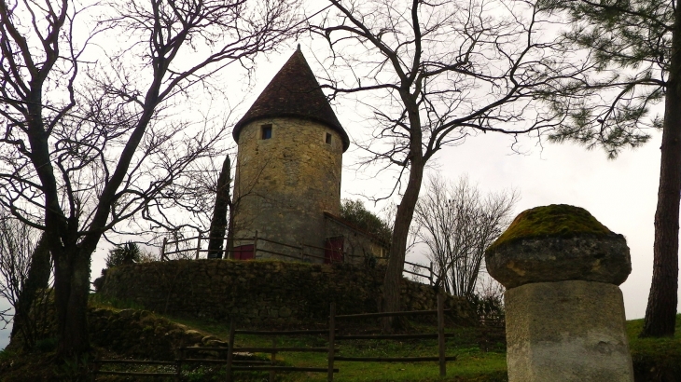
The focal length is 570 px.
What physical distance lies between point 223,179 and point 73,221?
9.66 meters

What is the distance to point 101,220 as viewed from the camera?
11.4m

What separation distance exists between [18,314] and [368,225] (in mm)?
12805

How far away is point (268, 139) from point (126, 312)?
31.0 feet

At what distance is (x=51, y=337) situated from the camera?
1305cm

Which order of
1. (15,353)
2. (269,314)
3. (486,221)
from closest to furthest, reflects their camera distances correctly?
1. (15,353)
2. (269,314)
3. (486,221)

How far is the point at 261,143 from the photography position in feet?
69.2

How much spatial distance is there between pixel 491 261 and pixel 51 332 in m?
13.1

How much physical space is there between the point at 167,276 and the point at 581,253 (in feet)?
46.7

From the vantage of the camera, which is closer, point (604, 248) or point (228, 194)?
point (604, 248)

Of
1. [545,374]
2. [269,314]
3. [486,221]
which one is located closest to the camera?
[545,374]

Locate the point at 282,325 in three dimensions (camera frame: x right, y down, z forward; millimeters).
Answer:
(-1574, 3639, 15359)

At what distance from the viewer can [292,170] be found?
67.6ft

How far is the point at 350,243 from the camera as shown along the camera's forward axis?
786 inches

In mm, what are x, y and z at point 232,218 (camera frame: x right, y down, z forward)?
(-3737, 954, 19734)

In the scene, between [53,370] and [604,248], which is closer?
[604,248]

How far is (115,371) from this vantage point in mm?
10414

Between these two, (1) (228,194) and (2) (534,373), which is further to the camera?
(1) (228,194)

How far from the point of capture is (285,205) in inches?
795

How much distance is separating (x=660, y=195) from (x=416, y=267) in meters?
13.8

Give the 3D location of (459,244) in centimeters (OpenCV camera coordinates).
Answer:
(495, 223, 2369)

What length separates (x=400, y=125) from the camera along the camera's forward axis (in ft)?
50.3

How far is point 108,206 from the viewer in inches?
449
